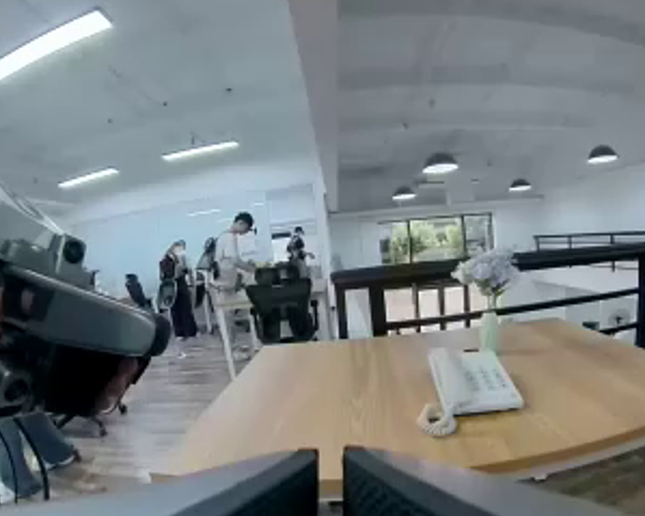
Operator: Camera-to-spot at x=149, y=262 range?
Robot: Close to 17.6 feet.
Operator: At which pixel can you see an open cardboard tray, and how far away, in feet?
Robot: There isn't an open cardboard tray in this view.
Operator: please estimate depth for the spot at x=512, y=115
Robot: Roughly 17.0 feet.
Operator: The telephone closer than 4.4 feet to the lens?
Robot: yes
